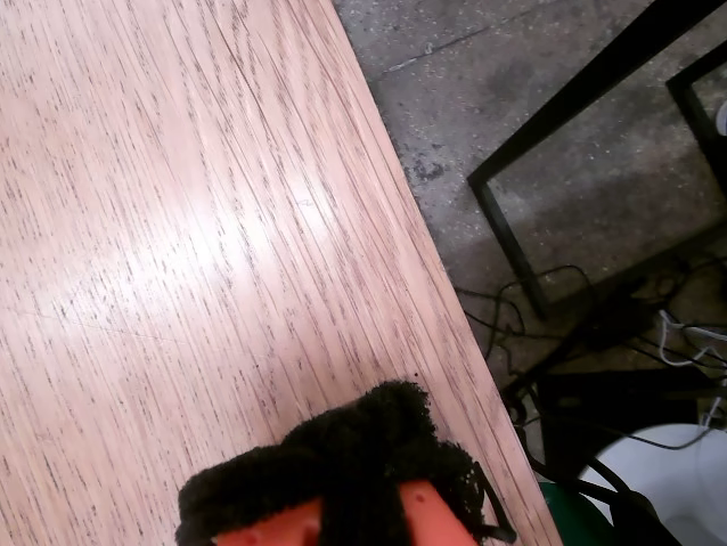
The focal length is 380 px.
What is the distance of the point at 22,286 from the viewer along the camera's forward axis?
82 millimetres

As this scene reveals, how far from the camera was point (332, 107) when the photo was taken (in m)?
0.083

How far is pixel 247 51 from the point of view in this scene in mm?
81

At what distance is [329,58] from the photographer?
0.270 feet

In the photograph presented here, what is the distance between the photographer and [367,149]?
0.275ft

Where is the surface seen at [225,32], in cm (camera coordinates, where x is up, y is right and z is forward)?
(5.2, -3.0, 8.1)

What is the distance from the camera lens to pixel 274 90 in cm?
8.2

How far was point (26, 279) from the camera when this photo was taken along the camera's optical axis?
0.269ft

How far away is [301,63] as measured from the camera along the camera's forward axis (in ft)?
0.270

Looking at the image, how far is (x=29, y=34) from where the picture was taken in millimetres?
79
